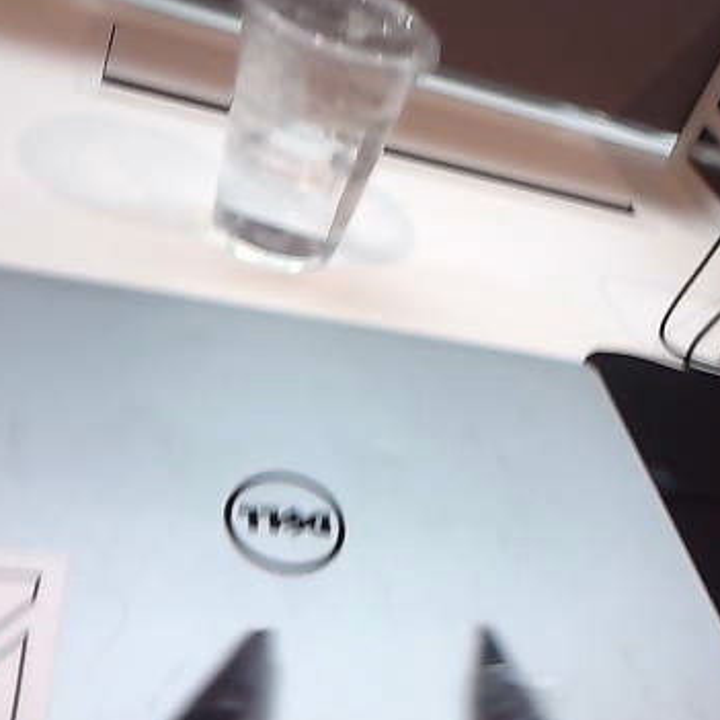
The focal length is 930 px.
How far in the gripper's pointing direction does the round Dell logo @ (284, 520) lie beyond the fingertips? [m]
0.166 m
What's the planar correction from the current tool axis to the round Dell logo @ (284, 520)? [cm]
5.1 cm left, 13.3 cm down
